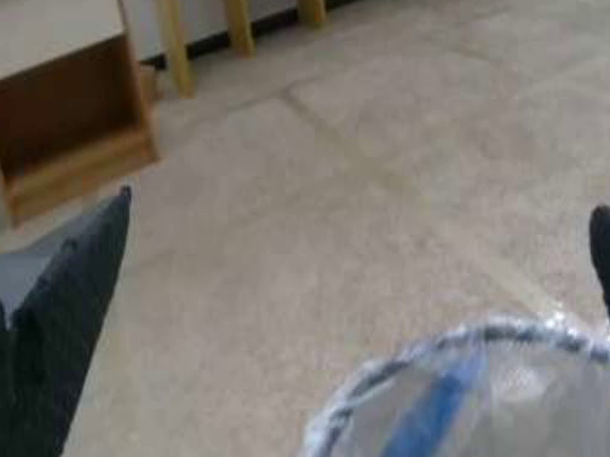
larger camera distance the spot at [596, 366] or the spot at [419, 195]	The spot at [419, 195].
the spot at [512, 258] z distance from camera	95 cm.
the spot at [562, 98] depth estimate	138 cm.
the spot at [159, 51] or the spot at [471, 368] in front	The spot at [471, 368].
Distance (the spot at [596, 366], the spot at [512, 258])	61 cm.
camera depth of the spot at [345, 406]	36 cm.
